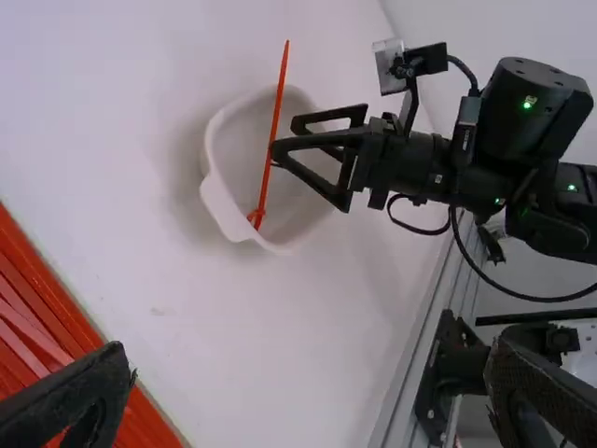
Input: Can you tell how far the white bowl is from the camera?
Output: The camera is separated from the white bowl by 36.5 cm.
